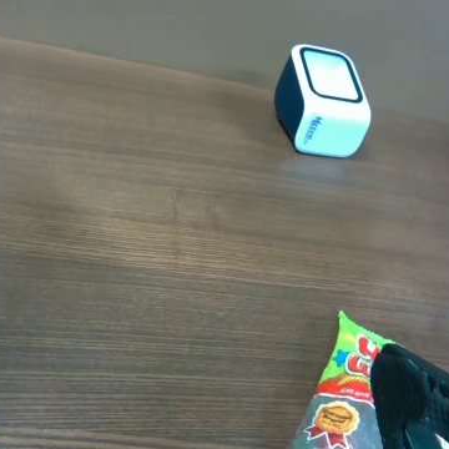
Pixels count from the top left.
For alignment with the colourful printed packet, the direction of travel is right.
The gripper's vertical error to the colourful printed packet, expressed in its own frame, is 123 mm down.
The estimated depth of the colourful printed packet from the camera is 221 mm.
